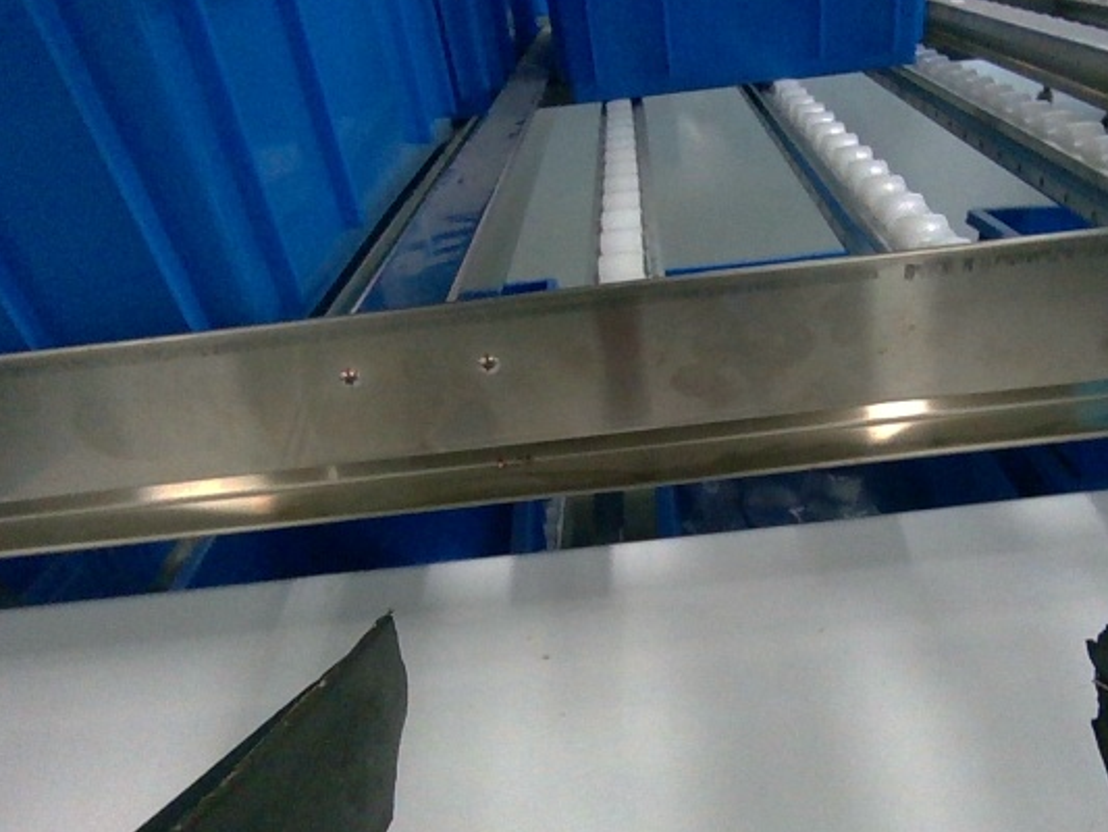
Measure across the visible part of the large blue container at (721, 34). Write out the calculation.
Actual size ≈ 32.3 cm
Edges: (556, 34), (921, 34)
Apparent size = 921 - 556 = 365 px
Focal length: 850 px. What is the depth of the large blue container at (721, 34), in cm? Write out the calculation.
Depth = focal length · actual size / apparent size = 850 · 32.3 / 365 = 75.2 cm
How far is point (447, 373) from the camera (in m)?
0.332
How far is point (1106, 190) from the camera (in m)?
0.491
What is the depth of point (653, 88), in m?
0.747
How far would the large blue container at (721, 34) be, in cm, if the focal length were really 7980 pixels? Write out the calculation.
Depth = focal length · actual size / apparent size = 7980 · 32.3 / 365 = 706.2 cm
